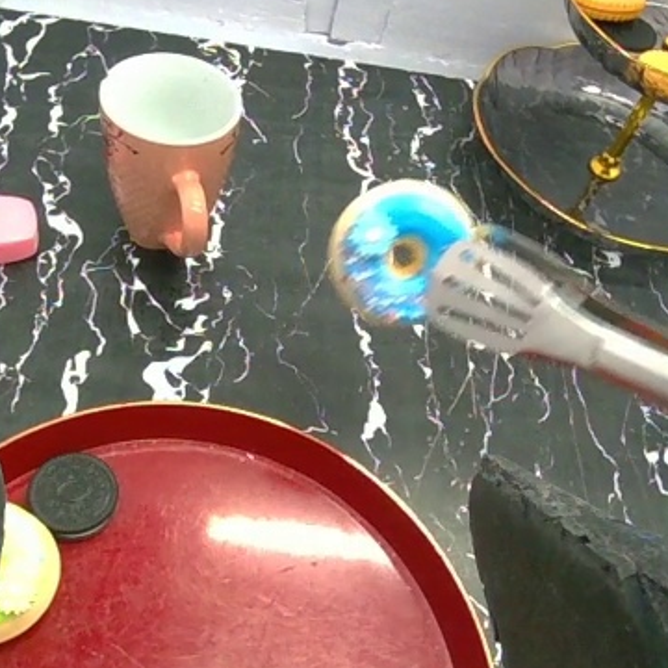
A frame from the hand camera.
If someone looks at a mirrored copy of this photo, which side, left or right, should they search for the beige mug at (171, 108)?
Right

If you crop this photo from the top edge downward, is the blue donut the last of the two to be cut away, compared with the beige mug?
Yes

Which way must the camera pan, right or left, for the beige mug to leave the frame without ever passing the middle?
Right

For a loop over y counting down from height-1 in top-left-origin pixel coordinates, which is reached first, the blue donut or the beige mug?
The blue donut

